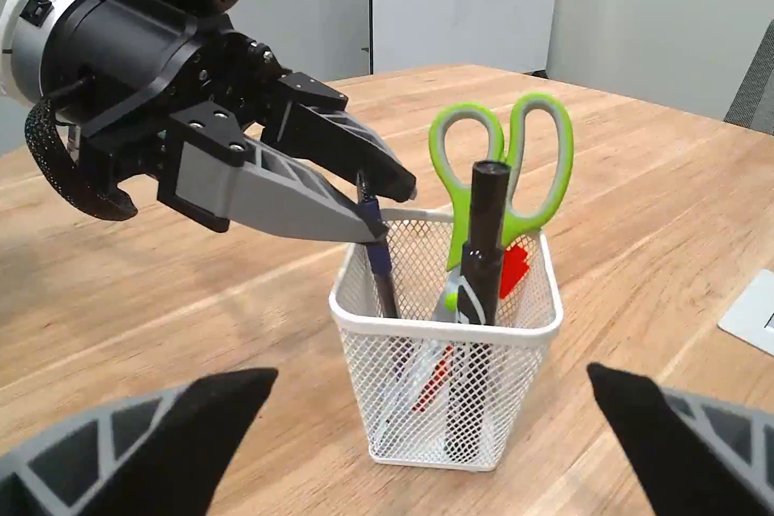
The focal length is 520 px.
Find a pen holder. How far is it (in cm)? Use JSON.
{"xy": [439, 389], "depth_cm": 22.4}
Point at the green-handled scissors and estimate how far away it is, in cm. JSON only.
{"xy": [533, 103], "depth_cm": 26.6}
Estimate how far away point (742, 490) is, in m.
0.065
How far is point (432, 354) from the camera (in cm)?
20.9
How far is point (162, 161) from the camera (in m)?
0.205
